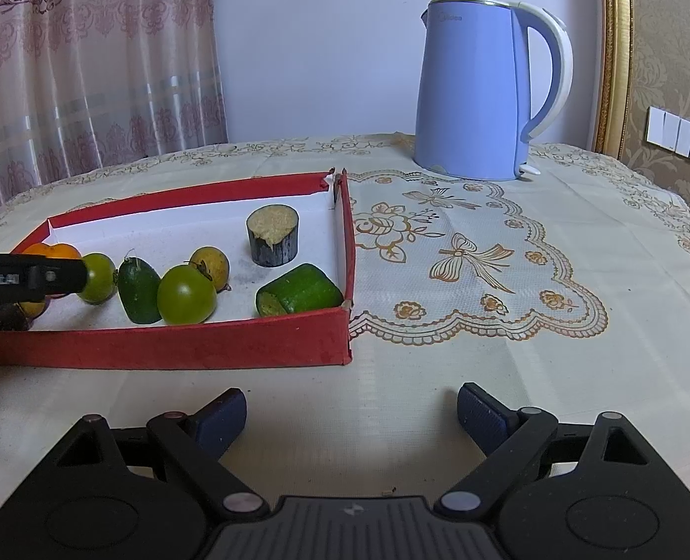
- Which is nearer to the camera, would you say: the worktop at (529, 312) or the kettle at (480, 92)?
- The worktop.
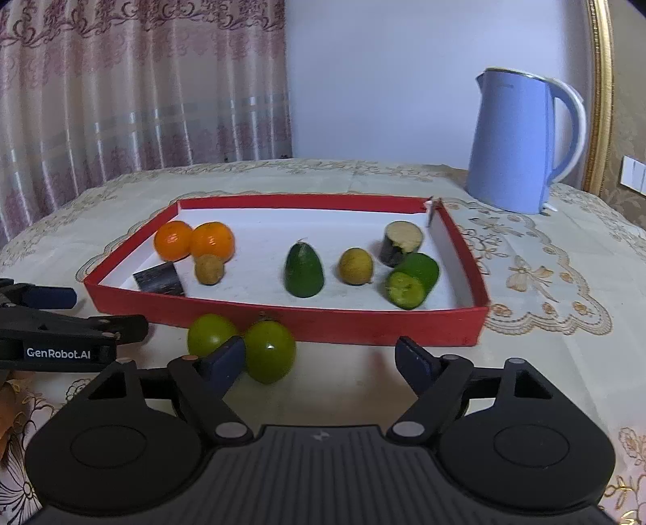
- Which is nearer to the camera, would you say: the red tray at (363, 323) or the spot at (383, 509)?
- The spot at (383, 509).
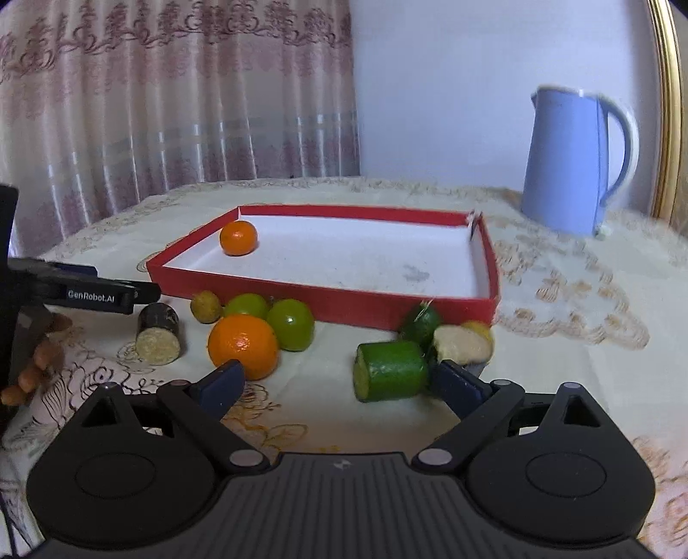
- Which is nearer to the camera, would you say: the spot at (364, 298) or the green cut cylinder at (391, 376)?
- The green cut cylinder at (391, 376).
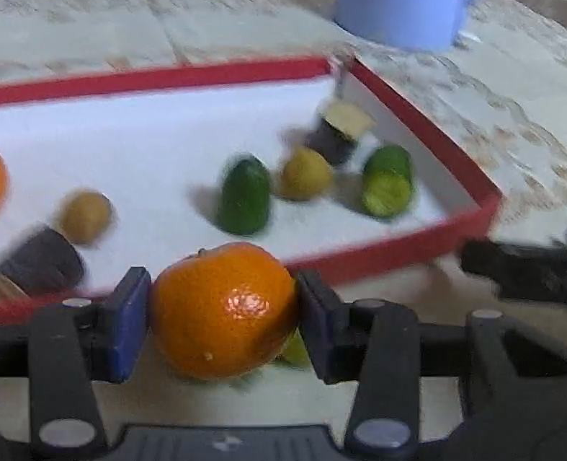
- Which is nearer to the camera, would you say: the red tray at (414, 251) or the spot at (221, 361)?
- The spot at (221, 361).
